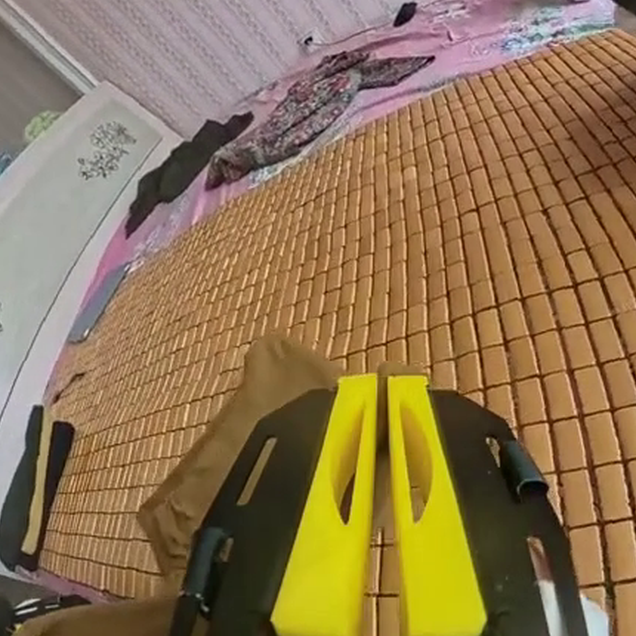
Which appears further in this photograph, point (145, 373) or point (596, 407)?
point (145, 373)

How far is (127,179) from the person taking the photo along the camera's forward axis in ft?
5.37

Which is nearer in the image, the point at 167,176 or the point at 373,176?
the point at 373,176

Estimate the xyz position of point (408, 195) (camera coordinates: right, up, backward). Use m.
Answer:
(0.118, 0.166, -0.542)

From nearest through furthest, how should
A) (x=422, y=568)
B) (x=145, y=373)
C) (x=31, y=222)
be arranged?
(x=422, y=568) < (x=145, y=373) < (x=31, y=222)

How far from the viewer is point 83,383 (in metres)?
0.94

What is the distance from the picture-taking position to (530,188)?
41.6 centimetres

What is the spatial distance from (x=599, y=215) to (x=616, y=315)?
0.402 feet

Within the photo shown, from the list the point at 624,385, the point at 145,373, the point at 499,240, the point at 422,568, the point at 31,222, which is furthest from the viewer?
the point at 31,222

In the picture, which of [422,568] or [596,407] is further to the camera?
[596,407]

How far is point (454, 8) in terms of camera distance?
3.319ft

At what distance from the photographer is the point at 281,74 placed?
1.61 metres

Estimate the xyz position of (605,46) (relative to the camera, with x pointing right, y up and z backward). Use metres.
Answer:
(0.448, 0.472, -0.505)

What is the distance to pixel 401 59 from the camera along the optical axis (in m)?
0.90

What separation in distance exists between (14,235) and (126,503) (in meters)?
1.16

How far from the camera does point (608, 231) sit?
322 millimetres

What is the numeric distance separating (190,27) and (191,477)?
1881 mm

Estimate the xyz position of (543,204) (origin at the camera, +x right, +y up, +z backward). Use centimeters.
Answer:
(23.3, 12.6, -39.1)

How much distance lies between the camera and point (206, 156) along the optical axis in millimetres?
1406

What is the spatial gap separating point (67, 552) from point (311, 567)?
77.4 centimetres

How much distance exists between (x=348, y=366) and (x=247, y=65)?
69.23 inches

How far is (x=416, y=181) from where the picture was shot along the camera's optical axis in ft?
1.82

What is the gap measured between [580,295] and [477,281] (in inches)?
4.03
